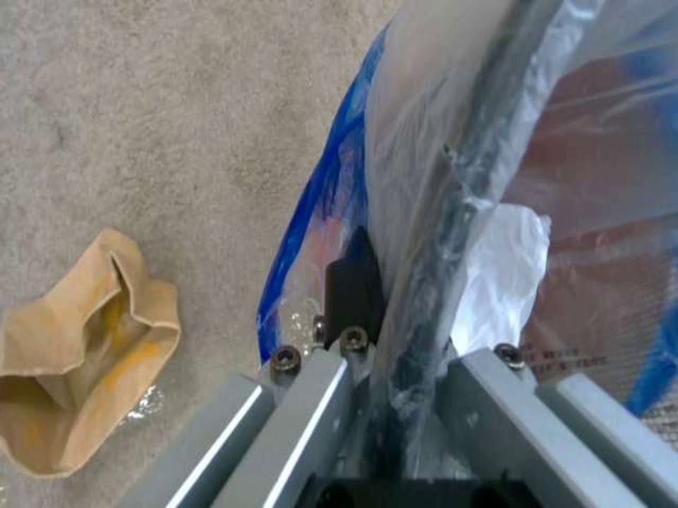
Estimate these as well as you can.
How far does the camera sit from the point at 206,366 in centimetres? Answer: about 39.2 cm
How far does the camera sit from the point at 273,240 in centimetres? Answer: about 40.7 cm
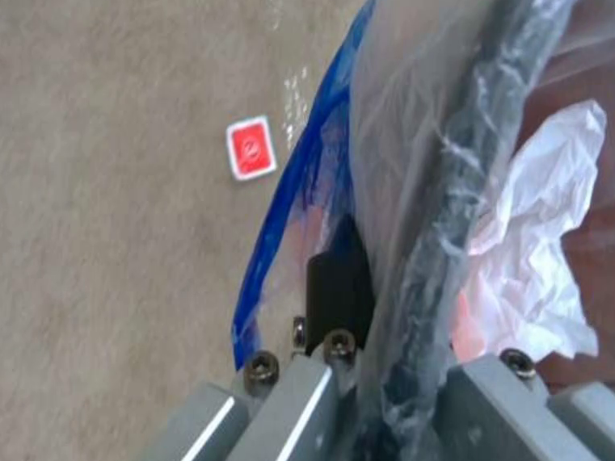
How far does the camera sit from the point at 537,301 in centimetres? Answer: about 17.4 cm
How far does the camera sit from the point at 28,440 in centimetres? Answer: about 39.3 cm
